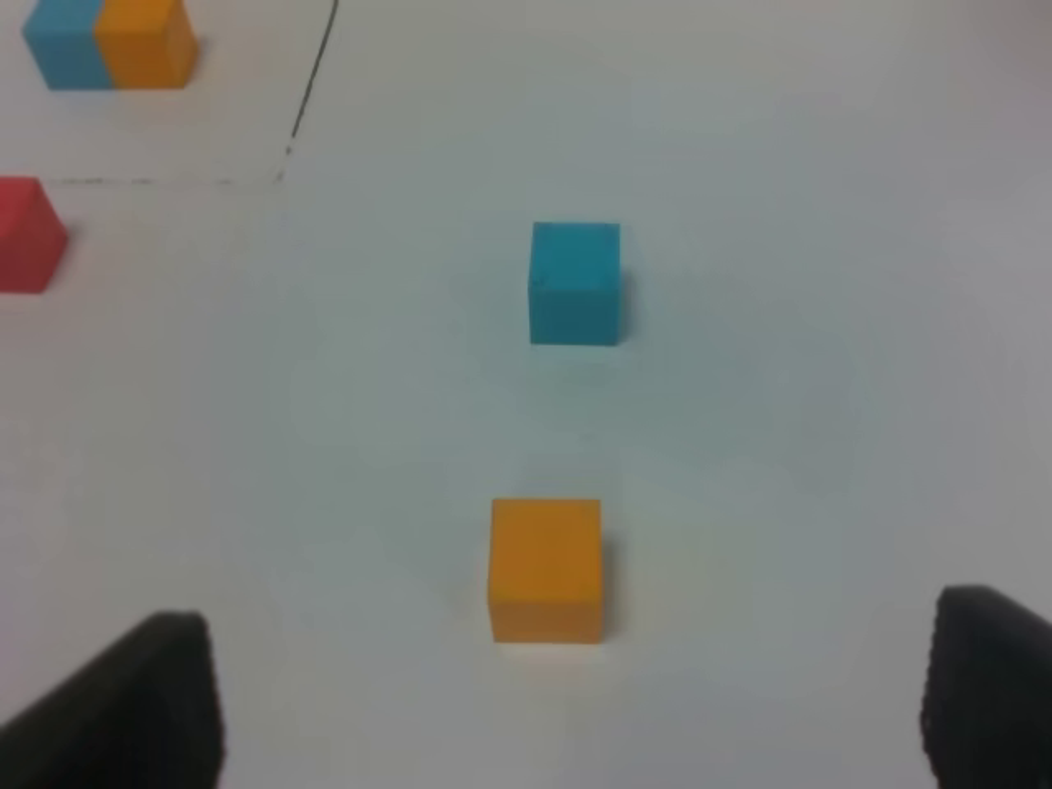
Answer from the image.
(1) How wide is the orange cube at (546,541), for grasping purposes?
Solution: 0.036 m
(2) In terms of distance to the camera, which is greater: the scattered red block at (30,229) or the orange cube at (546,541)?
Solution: The scattered red block
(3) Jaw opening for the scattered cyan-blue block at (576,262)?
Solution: 0.035 m
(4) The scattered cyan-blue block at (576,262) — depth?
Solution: 0.393 m
